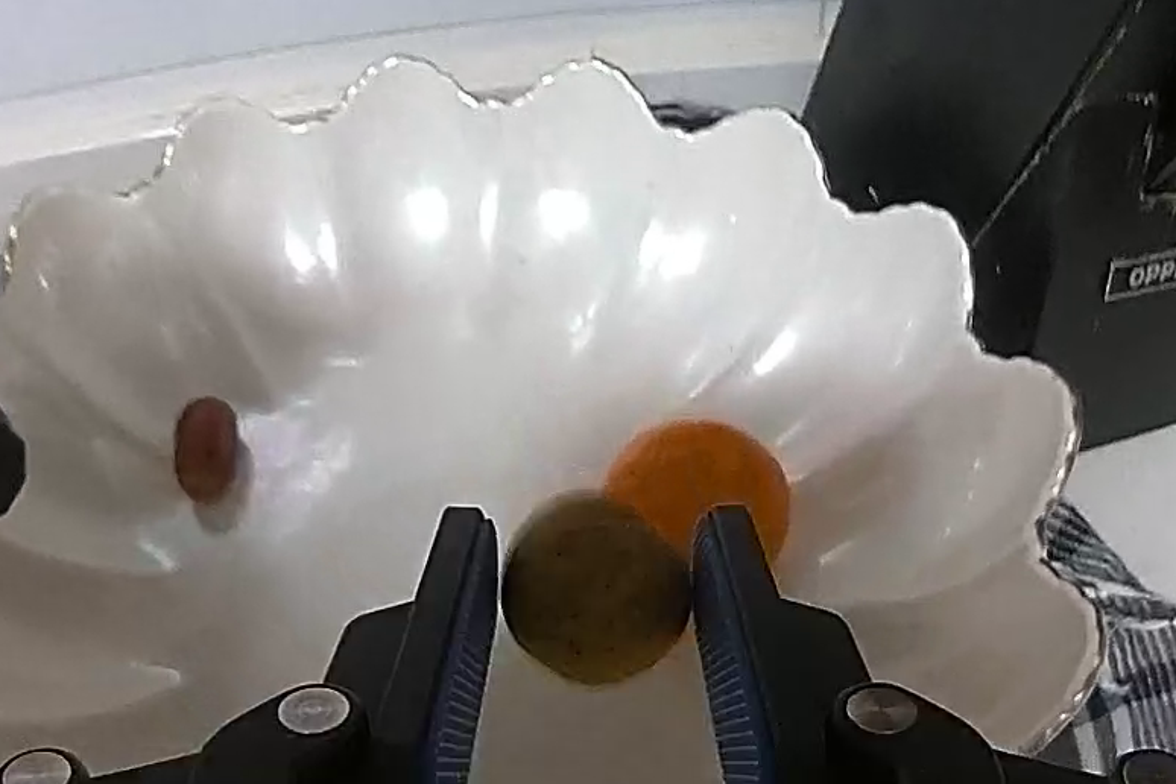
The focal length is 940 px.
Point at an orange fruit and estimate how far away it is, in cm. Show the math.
Pixel: (710, 458)
Endpoints: (603, 486), (790, 489)
Span in pixels = sqrt((790 - 603)**2 + (489 - 486)**2) = 187 px
Physical span ~ 4.3 cm
Distance = focal length * physical span / span in pixels = 940 * 4.3 / 187 = 21.6 cm
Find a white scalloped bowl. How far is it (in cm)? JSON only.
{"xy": [488, 207], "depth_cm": 29.2}
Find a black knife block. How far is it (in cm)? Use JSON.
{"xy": [1112, 25], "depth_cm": 17.0}
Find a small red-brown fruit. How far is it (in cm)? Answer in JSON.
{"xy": [205, 445], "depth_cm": 24.0}
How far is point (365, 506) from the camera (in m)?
0.24
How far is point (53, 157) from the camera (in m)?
0.31
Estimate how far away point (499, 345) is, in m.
0.28
